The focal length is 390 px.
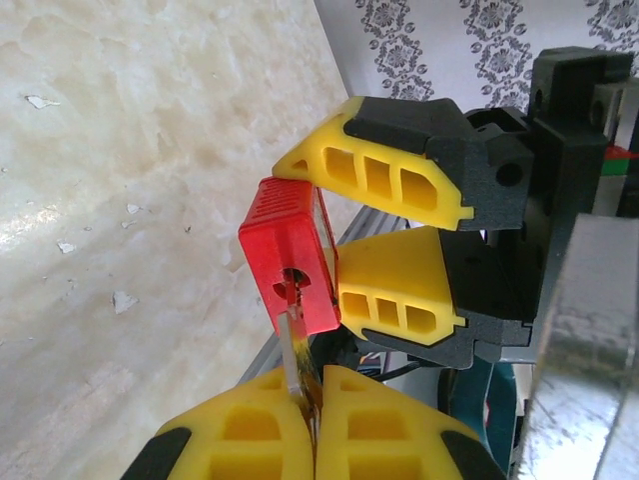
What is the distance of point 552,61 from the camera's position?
10.3cm

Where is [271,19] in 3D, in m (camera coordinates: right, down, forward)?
(-0.046, -0.244, 0.426)

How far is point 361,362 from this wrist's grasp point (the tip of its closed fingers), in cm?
40.5

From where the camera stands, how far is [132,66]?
0.260m

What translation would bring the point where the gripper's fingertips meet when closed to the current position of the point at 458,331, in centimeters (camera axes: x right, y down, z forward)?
(4.5, -0.7, 2.9)

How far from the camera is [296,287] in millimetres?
109

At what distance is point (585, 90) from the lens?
10.0cm

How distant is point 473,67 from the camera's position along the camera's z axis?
55.2 cm

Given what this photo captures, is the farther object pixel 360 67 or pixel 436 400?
pixel 436 400

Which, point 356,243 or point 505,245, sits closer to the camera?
point 505,245

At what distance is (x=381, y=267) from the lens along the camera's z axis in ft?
0.468

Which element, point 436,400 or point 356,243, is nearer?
point 356,243

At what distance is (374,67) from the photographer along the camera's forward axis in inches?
23.65

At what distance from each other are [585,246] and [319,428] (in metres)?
0.052

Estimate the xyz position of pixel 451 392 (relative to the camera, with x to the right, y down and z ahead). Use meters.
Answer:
(0.232, 0.249, 0.652)

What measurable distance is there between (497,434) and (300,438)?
0.792m

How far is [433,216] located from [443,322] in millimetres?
37

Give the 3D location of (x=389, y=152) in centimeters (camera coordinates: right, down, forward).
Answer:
(2.1, -2.5, 10.7)

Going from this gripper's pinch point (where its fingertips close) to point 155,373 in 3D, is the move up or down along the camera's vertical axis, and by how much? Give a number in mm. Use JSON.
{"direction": "down", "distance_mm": 44}

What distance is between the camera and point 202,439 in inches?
2.40

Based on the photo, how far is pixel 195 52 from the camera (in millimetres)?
314

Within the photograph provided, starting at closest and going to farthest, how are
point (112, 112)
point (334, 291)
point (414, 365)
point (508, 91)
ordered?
point (334, 291), point (112, 112), point (414, 365), point (508, 91)

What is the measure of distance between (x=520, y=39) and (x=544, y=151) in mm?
533

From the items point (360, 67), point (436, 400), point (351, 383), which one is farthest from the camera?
point (436, 400)

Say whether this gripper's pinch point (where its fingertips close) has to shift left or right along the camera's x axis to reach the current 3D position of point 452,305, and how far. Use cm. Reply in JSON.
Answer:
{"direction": "right", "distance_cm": 4.2}

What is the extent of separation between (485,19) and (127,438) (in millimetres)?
608

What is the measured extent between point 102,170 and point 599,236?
240 mm
